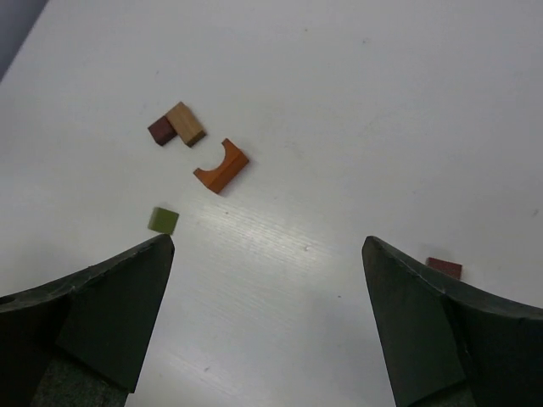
Is it false that the tan rectangular wooden block near [181, 119] sits right of the photo's centre? -> yes
Pushing the tan rectangular wooden block near [181, 119] from its left side in the image, would it travel toward the edge or the middle of the photo? -> the middle
